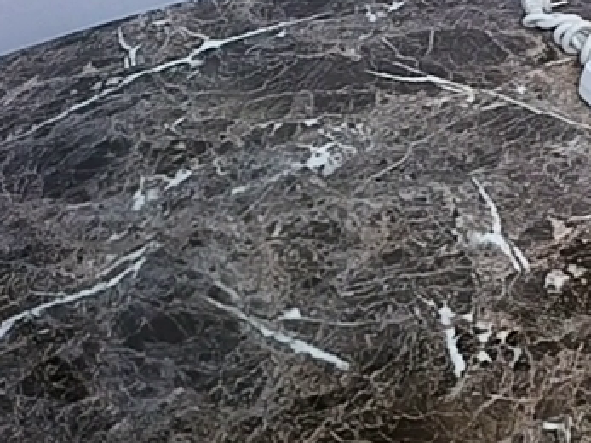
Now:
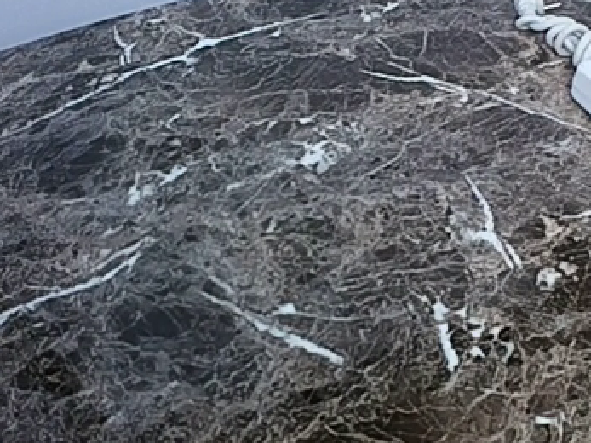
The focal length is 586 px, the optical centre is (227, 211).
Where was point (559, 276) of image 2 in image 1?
[567, 279]
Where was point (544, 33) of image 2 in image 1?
[551, 31]
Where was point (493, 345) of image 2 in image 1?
[500, 349]
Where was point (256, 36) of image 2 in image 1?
[261, 37]
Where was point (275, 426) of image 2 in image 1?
[280, 433]
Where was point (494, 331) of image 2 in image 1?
[501, 335]
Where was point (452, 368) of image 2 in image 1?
[458, 374]
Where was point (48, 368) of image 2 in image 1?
[53, 375]
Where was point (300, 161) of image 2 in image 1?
[305, 163]
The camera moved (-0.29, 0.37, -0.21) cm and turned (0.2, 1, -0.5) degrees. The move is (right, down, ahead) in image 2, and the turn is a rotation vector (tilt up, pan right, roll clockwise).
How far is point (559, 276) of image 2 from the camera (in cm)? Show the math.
Same point in image 1: (567, 279)
Lens distortion: too large to triangulate
Depth by eye ~ 28.1 cm
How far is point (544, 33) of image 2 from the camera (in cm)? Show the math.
Same point in image 1: (551, 31)
Lens distortion: too large to triangulate
Depth by eye ~ 41.3 cm
